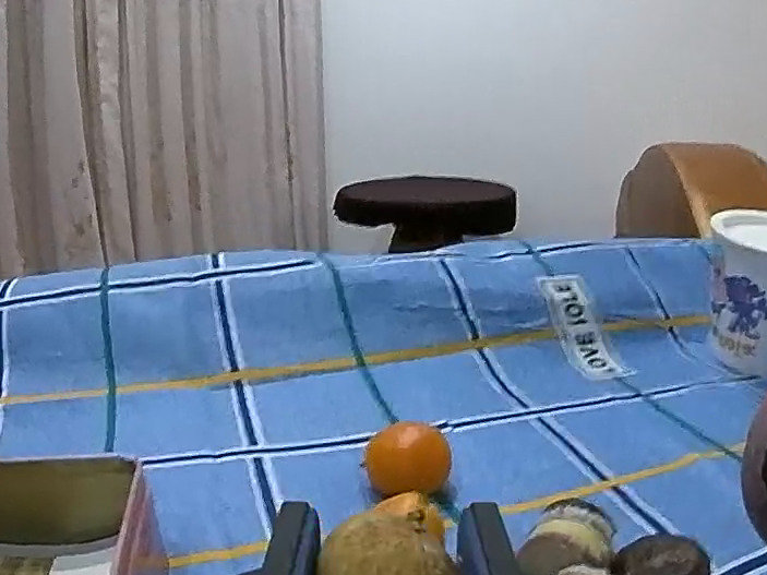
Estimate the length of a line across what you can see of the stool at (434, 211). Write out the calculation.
True size ≈ 58.5 cm
Endpoints: (339, 219), (516, 205)
Apparent size = √((516 - 339)² + (219 - 205)²) = 178 px
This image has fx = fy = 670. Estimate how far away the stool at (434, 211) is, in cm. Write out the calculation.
Depth = focal length × true size / apparent size = 670 × 58.5 / 178 = 220.2 cm
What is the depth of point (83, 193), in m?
1.35
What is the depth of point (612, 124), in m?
2.41
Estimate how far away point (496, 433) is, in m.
0.35
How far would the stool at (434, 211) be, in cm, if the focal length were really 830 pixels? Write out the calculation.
Depth = focal length × true size / apparent size = 830 × 58.5 / 178 = 272.8 cm
